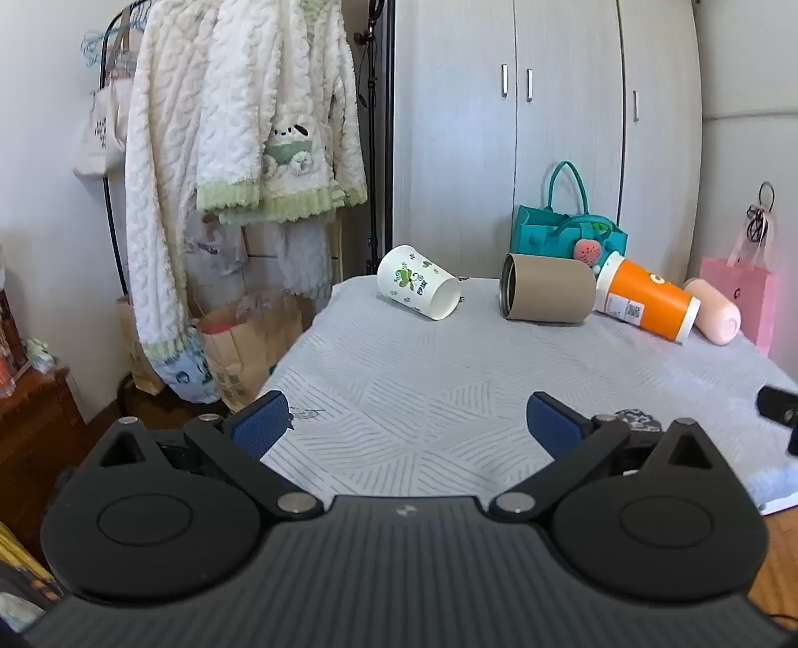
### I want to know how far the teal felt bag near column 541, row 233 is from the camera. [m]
I'd estimate 0.837 meters.

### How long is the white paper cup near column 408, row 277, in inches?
Looks like 4.0 inches.

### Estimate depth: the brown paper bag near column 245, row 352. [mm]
Roughly 938 millimeters from the viewpoint.

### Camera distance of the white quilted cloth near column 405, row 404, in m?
The camera is 0.280 meters from the white quilted cloth near column 405, row 404.

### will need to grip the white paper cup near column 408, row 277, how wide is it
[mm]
About 58 millimeters across.

